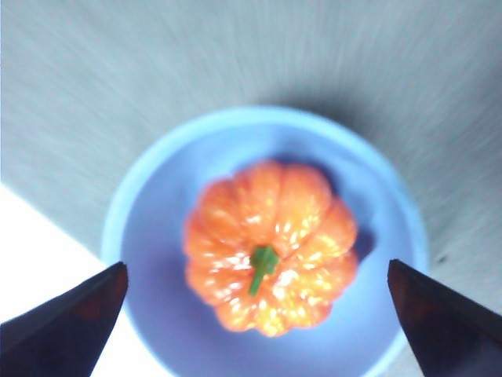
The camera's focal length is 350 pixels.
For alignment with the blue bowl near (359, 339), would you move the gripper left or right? Right.
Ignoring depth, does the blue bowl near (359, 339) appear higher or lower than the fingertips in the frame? Lower.
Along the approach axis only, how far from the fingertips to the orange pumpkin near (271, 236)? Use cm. 2.7 cm.
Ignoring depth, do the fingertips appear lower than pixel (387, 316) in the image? No.
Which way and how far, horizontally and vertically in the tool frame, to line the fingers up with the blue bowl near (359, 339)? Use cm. 4.9 cm to the right / 5.9 cm down.
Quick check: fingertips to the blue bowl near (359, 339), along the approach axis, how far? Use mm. 30 mm.
